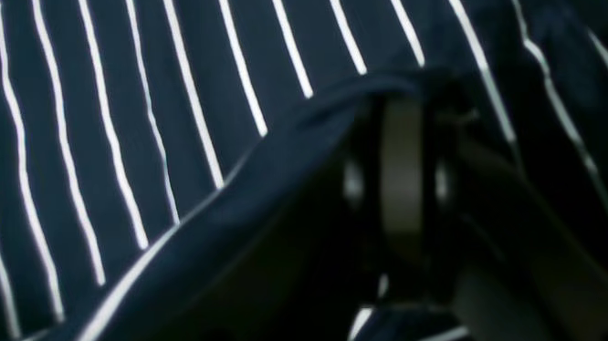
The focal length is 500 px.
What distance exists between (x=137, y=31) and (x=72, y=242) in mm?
110

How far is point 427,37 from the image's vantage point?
0.209 m

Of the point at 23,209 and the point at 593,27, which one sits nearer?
the point at 593,27

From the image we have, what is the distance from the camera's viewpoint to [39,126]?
0.296 m

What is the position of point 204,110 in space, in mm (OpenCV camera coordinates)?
(-45, -29, 252)

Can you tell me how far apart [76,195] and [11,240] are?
4.5 cm

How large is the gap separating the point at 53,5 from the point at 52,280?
0.148 meters

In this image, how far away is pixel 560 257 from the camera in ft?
0.211

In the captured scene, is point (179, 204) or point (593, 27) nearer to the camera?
point (593, 27)

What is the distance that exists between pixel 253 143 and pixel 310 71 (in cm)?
4.2

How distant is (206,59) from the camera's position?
256mm

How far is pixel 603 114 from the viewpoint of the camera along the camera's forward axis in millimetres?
173

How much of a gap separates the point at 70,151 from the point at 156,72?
61mm

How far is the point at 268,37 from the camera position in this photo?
0.243m

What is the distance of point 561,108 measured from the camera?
0.592ft

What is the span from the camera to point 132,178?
26.5 centimetres

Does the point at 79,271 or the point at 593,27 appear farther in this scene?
the point at 79,271

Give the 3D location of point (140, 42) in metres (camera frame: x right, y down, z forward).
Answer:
(-0.080, -0.065, 0.276)

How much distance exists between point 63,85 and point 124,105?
0.043 meters

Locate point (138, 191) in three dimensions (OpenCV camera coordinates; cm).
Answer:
(-7.6, 1.0, 26.2)

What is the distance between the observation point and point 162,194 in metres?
0.256
